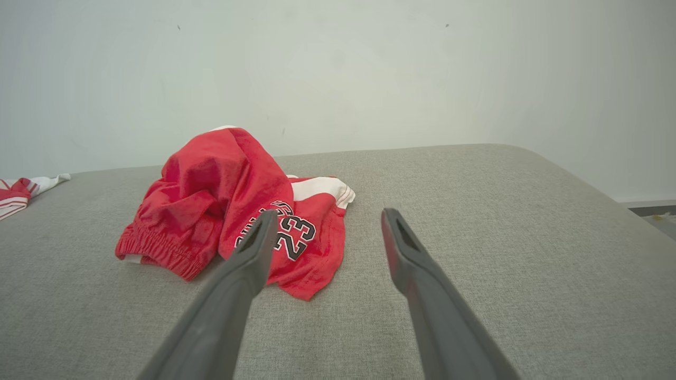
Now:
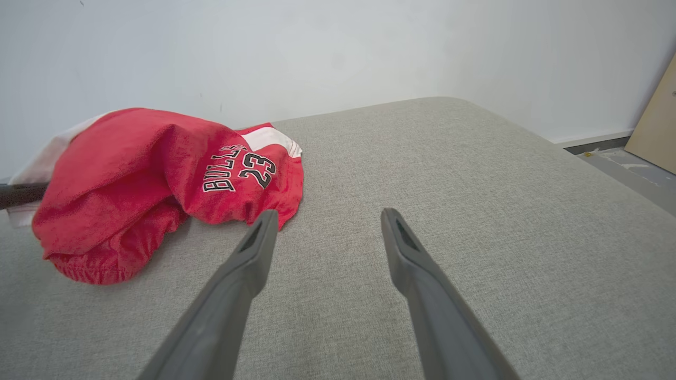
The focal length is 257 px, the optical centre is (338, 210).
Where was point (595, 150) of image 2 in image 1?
[666, 214]
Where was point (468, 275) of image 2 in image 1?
[555, 359]
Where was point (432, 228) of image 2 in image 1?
[513, 298]
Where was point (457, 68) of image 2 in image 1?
[522, 115]
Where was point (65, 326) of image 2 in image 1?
[140, 340]
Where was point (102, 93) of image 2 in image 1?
[182, 108]
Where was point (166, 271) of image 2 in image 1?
hidden
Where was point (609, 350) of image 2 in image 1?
out of view
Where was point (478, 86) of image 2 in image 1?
[542, 135]
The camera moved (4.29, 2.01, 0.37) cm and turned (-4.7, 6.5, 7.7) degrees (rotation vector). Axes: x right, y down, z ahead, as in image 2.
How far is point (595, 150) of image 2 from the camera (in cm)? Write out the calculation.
Same point in image 1: (666, 214)
Lens distortion: too large to triangulate
Depth by eye ≈ 83.1 cm
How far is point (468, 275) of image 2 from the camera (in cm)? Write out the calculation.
Same point in image 1: (555, 359)
Lens distortion: too large to triangulate
Depth by eye ≈ 18.4 cm
